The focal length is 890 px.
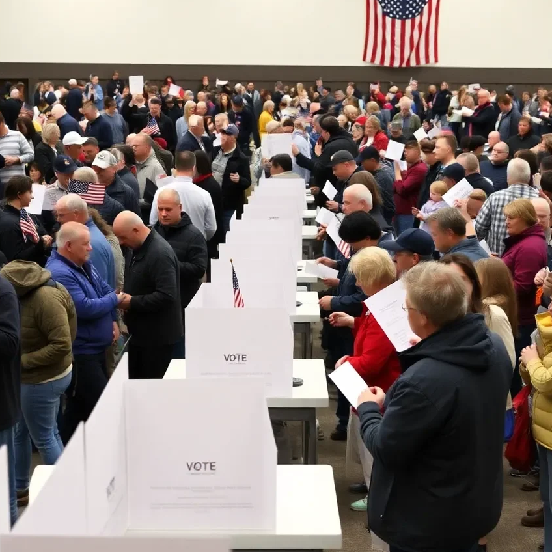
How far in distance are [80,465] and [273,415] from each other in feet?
6.93

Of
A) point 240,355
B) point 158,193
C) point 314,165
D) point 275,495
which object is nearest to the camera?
point 275,495

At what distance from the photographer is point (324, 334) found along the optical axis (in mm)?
6990

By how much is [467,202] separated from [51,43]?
64.7 feet

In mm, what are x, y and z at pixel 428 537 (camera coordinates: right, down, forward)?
(498, 853, 2882)

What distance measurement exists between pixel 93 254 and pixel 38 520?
4.03 meters

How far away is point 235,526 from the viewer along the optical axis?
8.94ft

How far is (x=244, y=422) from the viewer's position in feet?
8.42

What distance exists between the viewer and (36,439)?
15.4ft

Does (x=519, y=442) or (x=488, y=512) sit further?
(x=519, y=442)

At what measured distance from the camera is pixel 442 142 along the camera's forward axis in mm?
8586

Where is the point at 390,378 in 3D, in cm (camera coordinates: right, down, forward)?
(54, 48, 414)

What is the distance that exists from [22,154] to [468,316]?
7.62 metres

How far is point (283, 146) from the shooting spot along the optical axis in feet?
34.5

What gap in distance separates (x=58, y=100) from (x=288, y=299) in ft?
41.8

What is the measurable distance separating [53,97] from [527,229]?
13.5 metres

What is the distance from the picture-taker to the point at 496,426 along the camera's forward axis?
2.96 meters

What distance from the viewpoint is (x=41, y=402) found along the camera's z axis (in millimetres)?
4637

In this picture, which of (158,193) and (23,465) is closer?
(23,465)

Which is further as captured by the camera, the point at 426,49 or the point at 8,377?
the point at 426,49

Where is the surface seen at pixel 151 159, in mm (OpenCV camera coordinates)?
(-1272, -1198, 9108)

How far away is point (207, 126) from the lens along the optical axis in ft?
46.1

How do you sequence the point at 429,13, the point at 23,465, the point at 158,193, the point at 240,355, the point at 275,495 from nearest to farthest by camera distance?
the point at 275,495
the point at 240,355
the point at 23,465
the point at 158,193
the point at 429,13
